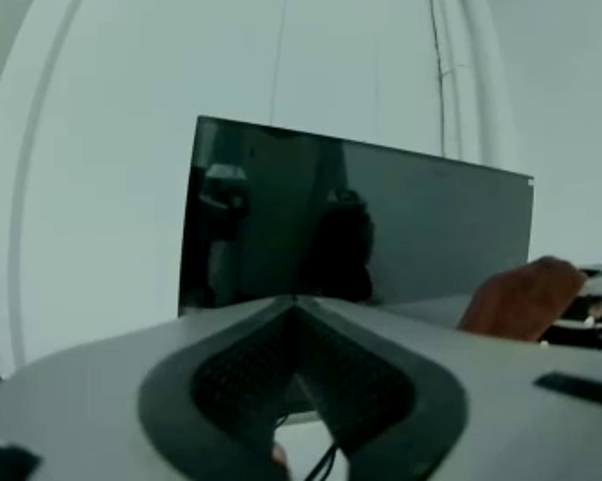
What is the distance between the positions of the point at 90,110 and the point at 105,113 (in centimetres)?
3.1

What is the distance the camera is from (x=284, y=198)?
298 mm

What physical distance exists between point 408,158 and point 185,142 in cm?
39.4

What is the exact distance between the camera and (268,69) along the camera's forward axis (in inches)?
19.58

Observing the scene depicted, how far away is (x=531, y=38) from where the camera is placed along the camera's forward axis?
61.3cm

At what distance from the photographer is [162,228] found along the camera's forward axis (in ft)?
1.56

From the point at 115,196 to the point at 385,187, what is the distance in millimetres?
456

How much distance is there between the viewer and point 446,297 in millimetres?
401

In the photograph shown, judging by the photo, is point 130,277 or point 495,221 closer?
point 495,221

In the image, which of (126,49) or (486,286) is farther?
(126,49)

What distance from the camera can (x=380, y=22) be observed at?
0.58 meters

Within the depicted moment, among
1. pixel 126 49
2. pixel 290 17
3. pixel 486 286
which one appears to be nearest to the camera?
pixel 486 286

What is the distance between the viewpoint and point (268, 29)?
482mm

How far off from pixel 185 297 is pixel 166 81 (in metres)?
0.41

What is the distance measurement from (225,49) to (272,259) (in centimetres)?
45.7

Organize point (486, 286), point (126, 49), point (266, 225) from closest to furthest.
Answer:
point (486, 286) → point (266, 225) → point (126, 49)

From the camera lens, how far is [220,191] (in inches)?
10.90

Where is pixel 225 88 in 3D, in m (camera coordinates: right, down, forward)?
(-0.155, -0.299, 0.473)

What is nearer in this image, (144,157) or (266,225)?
(266,225)

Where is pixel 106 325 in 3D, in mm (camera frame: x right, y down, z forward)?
(-358, 179, 460)

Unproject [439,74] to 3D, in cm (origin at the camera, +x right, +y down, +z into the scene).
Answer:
(43.7, -48.7, 67.3)

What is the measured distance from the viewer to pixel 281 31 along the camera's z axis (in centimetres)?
49.2

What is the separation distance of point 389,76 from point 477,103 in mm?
391
